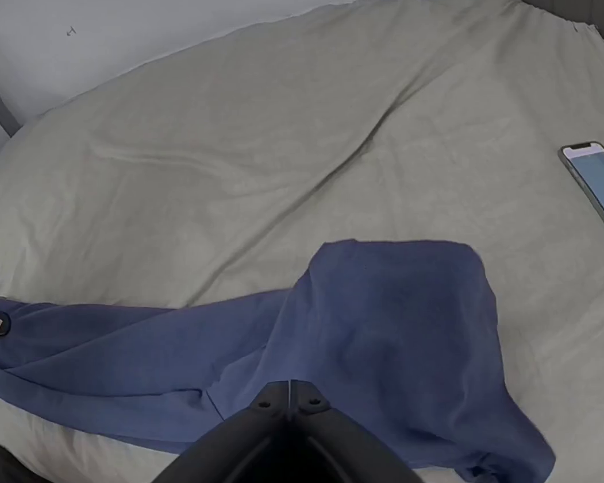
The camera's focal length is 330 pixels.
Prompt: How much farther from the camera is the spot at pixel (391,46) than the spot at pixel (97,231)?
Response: around 12.3 centimeters

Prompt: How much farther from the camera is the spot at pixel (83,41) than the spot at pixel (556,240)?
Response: around 73.0 centimeters

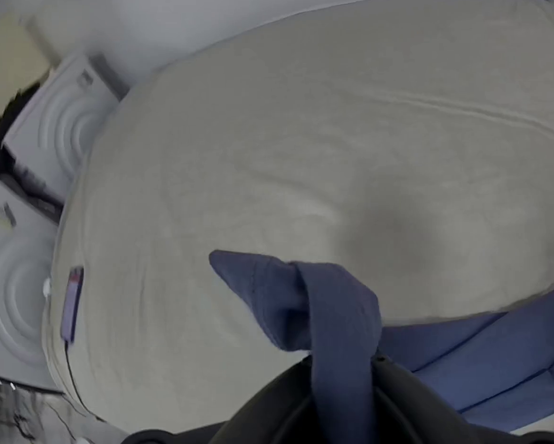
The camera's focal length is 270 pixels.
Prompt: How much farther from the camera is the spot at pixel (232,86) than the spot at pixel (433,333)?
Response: around 40.7 centimeters

